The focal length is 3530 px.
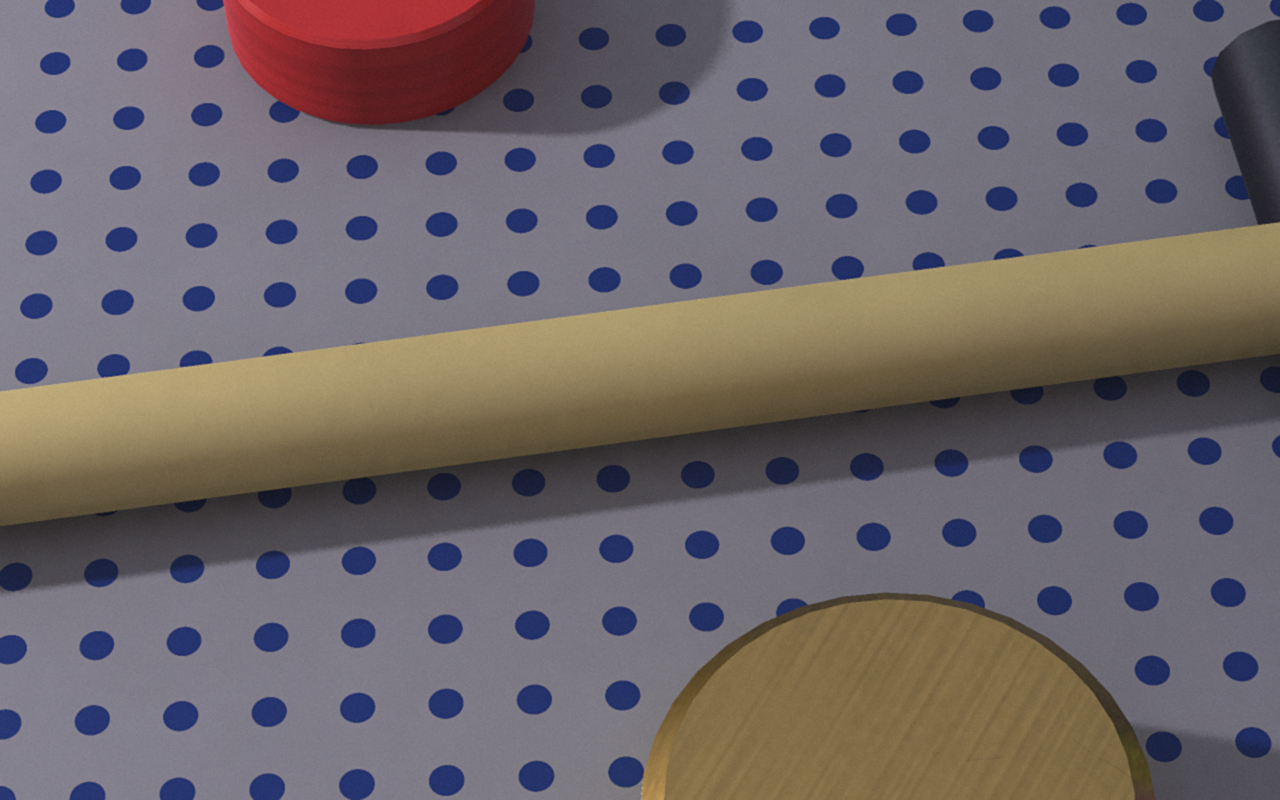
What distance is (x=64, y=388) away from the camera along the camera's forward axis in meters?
0.645

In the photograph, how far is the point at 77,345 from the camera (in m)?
0.681

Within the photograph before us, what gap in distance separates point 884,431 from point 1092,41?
0.108 meters

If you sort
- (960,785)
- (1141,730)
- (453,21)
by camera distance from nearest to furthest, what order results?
1. (960,785)
2. (1141,730)
3. (453,21)

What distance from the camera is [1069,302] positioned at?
0.651 metres

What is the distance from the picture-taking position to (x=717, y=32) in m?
0.725

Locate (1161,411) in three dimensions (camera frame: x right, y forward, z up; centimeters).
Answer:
(9.8, 66.6, -0.2)

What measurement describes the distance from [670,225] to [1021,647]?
14.0 centimetres

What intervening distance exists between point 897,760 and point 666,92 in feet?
0.608

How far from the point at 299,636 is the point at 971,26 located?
0.643ft

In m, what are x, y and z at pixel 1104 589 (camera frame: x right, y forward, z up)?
(0.085, 0.642, -0.035)

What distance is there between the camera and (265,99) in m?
0.717

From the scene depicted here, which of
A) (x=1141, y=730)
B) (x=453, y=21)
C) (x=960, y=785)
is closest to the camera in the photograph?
(x=960, y=785)

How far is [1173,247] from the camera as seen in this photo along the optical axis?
657mm

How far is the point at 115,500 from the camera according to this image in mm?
644

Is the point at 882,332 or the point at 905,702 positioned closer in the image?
the point at 905,702

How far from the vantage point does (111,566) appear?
0.650 meters

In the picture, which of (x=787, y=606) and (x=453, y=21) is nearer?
(x=787, y=606)

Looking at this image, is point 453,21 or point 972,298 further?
point 453,21

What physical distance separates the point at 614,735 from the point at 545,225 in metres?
0.118

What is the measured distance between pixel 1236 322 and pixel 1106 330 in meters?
0.025

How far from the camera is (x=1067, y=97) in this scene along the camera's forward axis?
2.338 feet

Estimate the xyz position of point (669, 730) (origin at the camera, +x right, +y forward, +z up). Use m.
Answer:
(0.005, 0.588, -0.055)
